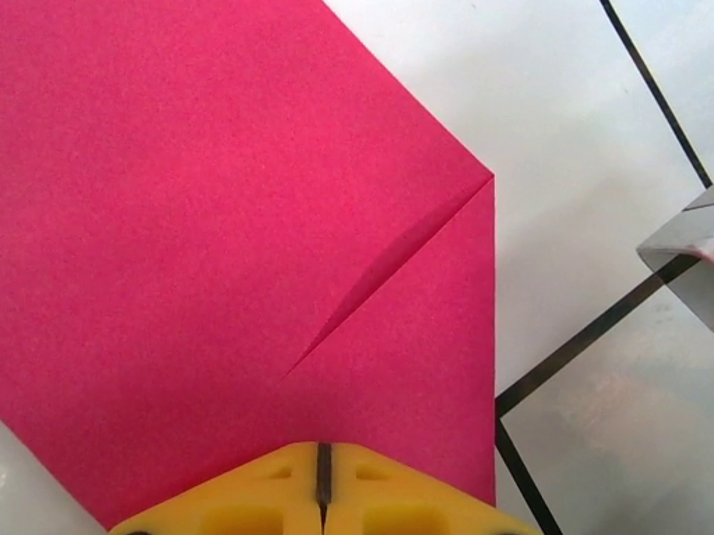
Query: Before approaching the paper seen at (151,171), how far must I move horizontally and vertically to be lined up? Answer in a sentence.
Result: 30 mm to the left and 45 mm up should do it.
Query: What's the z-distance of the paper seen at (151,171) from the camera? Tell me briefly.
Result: Close to 97 mm.
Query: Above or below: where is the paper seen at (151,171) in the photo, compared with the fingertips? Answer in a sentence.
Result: In the photo, the paper seen at (151,171) is above the fingertips.
